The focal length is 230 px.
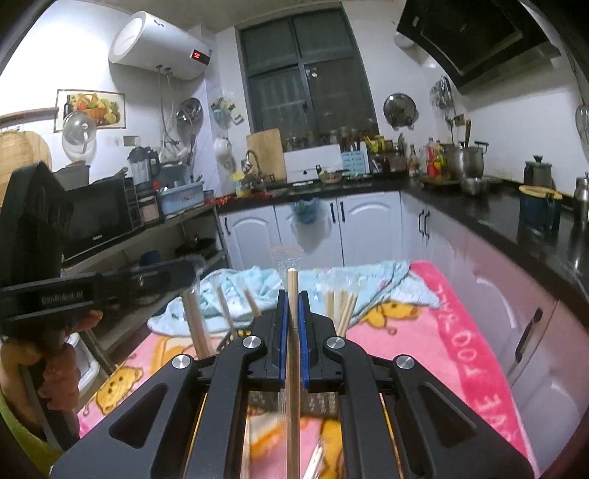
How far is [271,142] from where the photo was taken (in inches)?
72.57

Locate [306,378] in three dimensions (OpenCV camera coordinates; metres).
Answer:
(0.005, 0.046, 0.067)

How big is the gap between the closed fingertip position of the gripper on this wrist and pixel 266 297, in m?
0.42

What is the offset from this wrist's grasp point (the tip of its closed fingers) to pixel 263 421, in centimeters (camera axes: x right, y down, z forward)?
(-4.6, 23.7, 13.3)

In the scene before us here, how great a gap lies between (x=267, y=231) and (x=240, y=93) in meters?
1.38

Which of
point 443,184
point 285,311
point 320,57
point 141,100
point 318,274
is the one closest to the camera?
point 285,311

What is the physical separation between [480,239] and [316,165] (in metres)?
1.58

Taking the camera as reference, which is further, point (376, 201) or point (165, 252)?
point (165, 252)

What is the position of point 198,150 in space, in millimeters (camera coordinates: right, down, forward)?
(-808, -790, 1719)

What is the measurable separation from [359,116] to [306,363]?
2059 millimetres

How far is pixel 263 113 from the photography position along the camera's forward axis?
1.96 metres

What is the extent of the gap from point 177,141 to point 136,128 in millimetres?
446

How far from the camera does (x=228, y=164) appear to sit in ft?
6.24

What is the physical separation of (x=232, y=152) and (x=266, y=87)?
76.7cm

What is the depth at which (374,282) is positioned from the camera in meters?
0.55

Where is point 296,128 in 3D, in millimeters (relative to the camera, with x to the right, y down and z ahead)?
(38, -1049, 1905)

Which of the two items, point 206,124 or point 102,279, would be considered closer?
point 102,279

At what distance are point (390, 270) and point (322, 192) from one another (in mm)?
886

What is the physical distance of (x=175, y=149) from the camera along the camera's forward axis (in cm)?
156.7

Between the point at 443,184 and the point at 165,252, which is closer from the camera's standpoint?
the point at 443,184

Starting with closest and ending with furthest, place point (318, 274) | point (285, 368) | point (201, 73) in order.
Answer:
point (285, 368) → point (318, 274) → point (201, 73)

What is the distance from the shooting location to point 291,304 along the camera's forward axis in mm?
113

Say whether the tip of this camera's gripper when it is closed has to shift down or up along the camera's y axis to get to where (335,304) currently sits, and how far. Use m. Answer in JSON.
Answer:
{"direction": "down", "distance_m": 0.044}

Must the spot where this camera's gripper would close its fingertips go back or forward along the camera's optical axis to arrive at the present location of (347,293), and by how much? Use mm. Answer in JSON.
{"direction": "forward", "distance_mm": 141}

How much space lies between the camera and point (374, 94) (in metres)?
1.53

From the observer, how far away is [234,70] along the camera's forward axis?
168.2cm

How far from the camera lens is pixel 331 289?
0.55 metres
